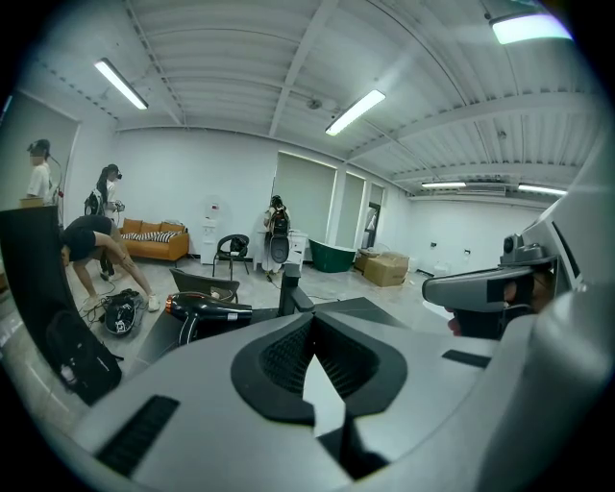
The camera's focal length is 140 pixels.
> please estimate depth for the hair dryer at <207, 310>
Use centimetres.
31.7 centimetres
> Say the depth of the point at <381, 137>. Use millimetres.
2285 millimetres
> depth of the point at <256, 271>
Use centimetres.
257.9 centimetres
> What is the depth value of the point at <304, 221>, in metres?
3.506 metres
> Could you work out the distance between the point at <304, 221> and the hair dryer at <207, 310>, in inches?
128.7 inches
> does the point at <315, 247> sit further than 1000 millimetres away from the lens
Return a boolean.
True
